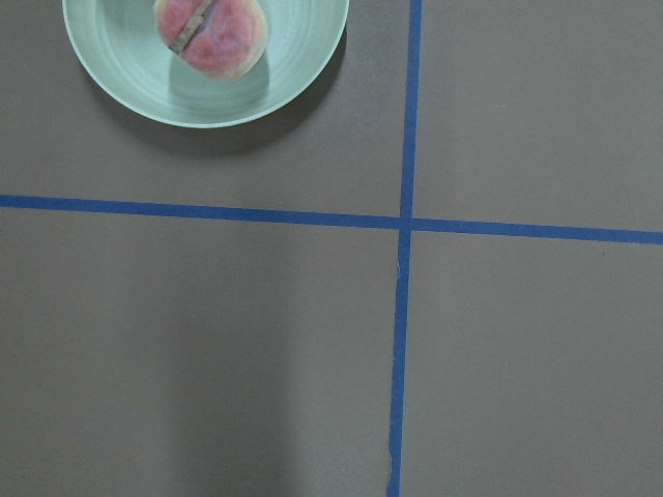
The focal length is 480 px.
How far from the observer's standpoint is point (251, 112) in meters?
0.390

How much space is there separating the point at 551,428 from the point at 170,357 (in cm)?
32.0

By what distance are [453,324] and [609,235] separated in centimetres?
15.6

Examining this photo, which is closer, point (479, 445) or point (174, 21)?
point (174, 21)

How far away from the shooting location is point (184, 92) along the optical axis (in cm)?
40.5

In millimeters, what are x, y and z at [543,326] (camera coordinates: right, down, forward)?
(178, 67, 401)

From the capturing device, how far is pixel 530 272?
0.405 metres

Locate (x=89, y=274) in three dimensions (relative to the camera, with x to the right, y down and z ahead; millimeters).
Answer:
(-201, 23, 396)

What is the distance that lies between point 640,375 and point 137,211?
445 mm

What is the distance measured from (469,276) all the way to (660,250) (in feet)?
0.550

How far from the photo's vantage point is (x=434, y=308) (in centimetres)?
40.1

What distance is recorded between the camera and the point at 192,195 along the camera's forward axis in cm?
40.4

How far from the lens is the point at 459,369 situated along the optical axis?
0.397 meters

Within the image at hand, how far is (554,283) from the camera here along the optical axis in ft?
1.327

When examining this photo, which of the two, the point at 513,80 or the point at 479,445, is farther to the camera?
the point at 513,80

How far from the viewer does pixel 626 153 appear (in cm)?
41.5

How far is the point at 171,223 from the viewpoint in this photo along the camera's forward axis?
0.402 metres

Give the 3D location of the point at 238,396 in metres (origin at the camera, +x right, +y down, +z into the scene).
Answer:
(-0.076, 0.122, 0.391)

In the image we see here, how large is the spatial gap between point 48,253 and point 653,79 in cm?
54.4

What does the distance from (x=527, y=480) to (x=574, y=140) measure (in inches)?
11.43
